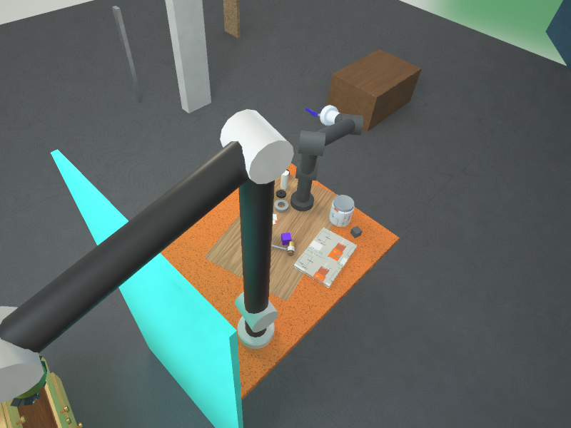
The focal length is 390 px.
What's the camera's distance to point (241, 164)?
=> approx. 0.6 m
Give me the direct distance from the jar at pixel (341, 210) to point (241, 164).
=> approx. 0.9 m
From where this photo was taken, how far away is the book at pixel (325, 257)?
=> approx. 1.5 m
